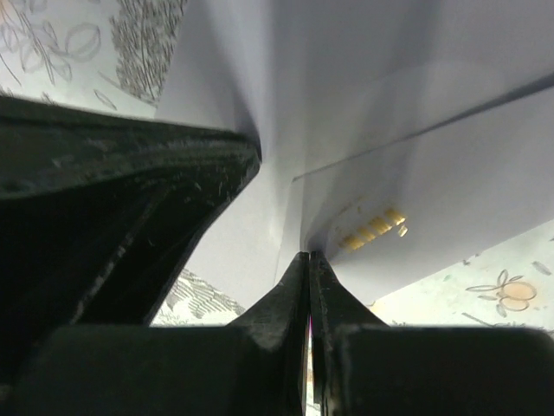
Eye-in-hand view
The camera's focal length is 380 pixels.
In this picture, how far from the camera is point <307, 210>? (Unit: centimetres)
13.4 cm

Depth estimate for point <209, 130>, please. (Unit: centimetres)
11.1 cm

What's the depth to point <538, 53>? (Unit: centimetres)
7.1 cm

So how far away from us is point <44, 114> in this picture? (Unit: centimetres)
7.9 cm

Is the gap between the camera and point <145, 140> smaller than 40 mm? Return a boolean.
False

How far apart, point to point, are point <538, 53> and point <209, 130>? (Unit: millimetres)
83 mm

